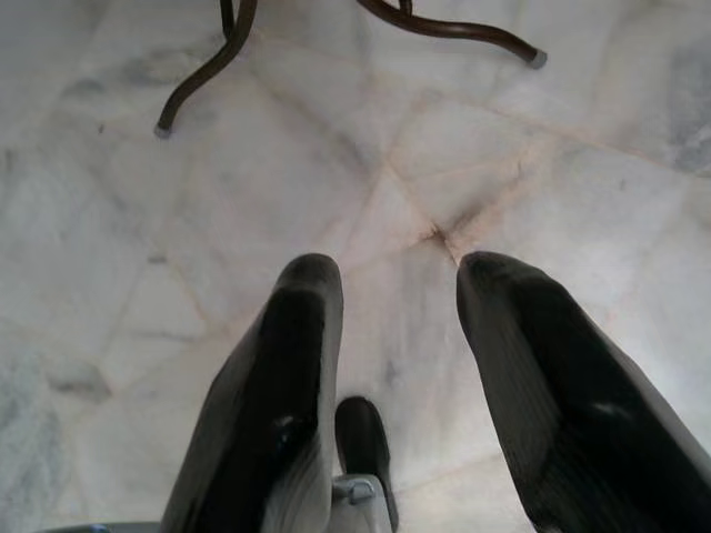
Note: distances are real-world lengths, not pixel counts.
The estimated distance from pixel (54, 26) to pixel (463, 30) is 81.1 cm.
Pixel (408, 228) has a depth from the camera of 70.0 cm.
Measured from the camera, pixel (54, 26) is 88.7 cm away.
